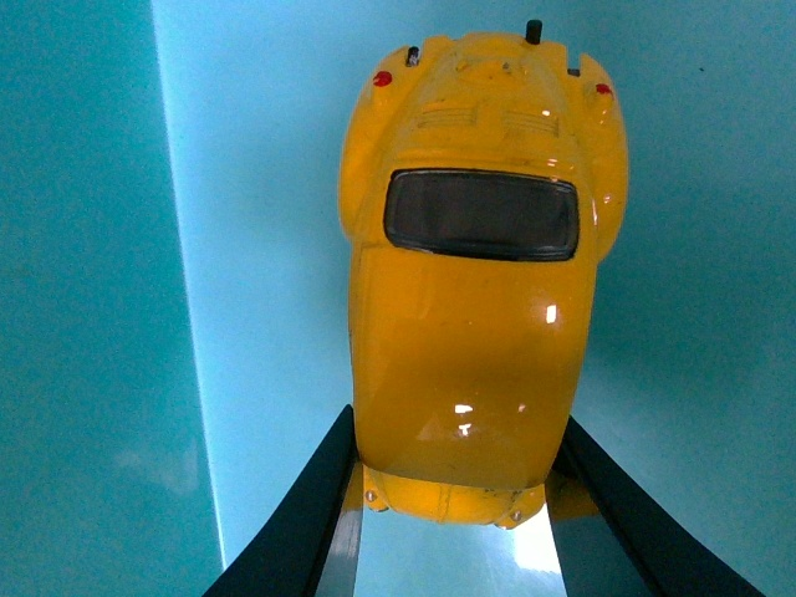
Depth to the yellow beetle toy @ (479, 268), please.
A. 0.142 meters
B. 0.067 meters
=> B.
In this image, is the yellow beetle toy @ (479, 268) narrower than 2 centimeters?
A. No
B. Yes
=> A.
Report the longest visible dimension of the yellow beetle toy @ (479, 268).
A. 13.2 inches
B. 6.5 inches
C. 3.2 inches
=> C.
